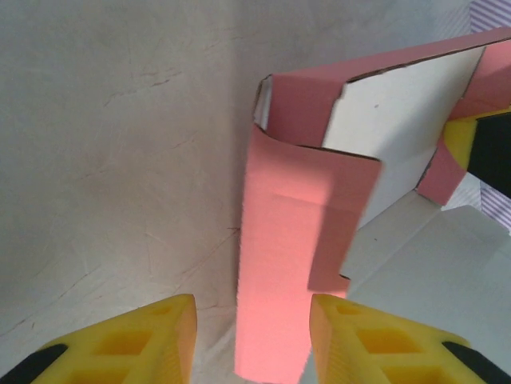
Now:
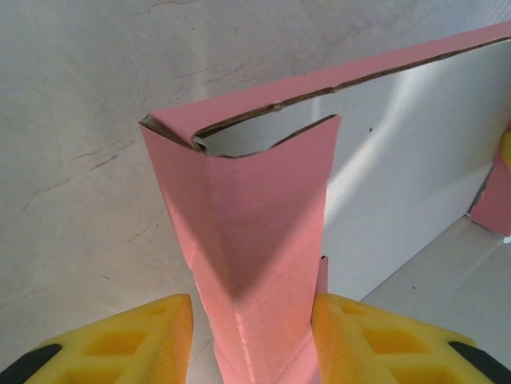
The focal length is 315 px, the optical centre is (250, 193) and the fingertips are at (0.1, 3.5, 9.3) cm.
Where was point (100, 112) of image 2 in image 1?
[159, 44]
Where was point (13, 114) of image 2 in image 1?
[104, 32]
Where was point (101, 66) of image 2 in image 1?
[163, 10]
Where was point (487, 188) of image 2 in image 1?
[431, 167]
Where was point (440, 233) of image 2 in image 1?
[396, 198]
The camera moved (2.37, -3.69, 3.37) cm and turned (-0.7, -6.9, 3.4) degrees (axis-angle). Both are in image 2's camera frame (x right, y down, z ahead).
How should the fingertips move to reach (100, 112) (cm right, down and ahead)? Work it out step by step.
Match in image 1: (159, 44)
Lens distortion: small
Corrected for the turn = (159, 44) rotated by (0.7, 6.9, -3.4) degrees = (190, 48)
Shift in x = 190 − 100 = 90 px
Pixels from centre = 190 − 250 = -60 px
Depth = (focal length × move right − pixels from centre × move ahead) ÷ shift = (315 × 2.37 − (-60) × 3.37) ÷ 90 = (746.55 − (-202.2)) ÷ 90 = 948.75 ÷ 90 = 10.5 cm
Right of the camera = (x − centre x) × depth ÷ focal length = (100 − 250) × 10.5 ÷ 315 = -5.0 cm
Down from the camera = (y − centre y) × depth ÷ focal length = (112 − 193) × 10.5 ÷ 315 = -2.7 cm
Offset = (right, down, depth) − fingertips = (-5.0, -2.7, 10.5) − (0.1, 3.5, 9.3) = (-5.1, -6.2, 1.2) cm
If I closed now, would that point be between the fingertips? no
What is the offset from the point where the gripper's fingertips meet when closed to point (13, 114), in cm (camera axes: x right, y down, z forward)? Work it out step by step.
Match in image 1: (104, 32)
Lens distortion: small
Corrected for the turn = (104, 32) rotated by (0.7, 6.9, -3.4) degrees = (138, 43)
Shift in x = 138 − 13 = 125 px
Pixels from centre = 138 − 250 = -112 px
Depth = (focal length × move right − pixels from centre × move ahead) ÷ shift = (315 × 2.37 − (-112) × 3.37) ÷ 125 = (746.55 − (-377.44)) ÷ 125 = 1123.99 ÷ 125 = 9.0 cm
Right of the camera = (x − centre x) × depth ÷ focal length = (13 − 250) × 9.0 ÷ 315 = -6.8 cm
Down from the camera = (y − centre y) × depth ÷ focal length = (114 − 193) × 9.0 ÷ 315 = -2.3 cm
Offset = (right, down, depth) − fingertips = (-6.8, -2.3, 9.0) − (0.1, 3.5, 9.3) = (-6.9, -5.8, -0.3) cm
If I closed now, would that point be between the fingertips? no
